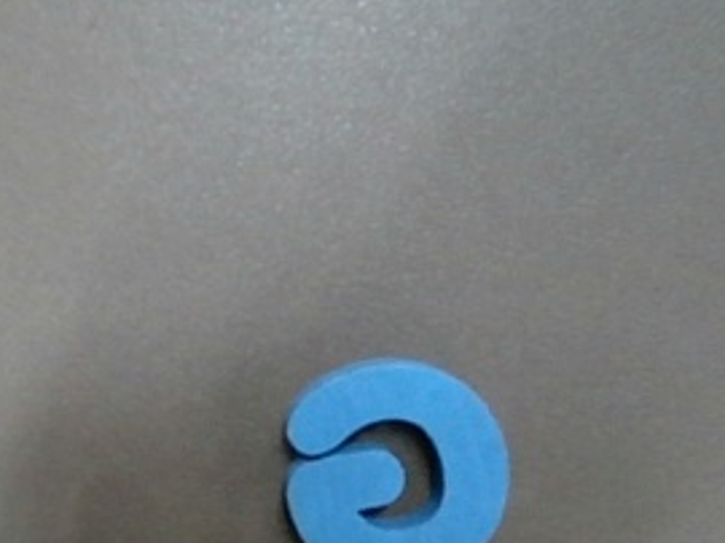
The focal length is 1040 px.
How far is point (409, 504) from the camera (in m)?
0.149
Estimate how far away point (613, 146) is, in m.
0.147
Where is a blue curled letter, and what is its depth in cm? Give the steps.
Pixel: (345, 482)
Edge pixels: (288, 473), (508, 473)
Size in the image = 508 - 288 = 220 px
Physical size ≈ 3.0 cm
Distance from the camera = focal length × physical size / size in the image = 1040 × 3.0 / 220 = 14.2 cm
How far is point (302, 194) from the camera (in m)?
0.148
